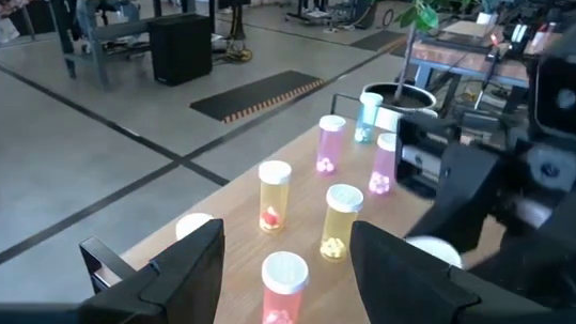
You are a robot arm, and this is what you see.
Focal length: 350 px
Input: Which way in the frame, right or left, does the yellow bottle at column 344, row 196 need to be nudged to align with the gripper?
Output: Left
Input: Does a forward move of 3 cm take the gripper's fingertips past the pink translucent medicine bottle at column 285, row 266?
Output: No
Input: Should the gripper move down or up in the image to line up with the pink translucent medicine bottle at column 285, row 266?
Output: Down
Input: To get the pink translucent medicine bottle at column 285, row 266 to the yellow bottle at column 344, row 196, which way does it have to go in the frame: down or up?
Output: Up
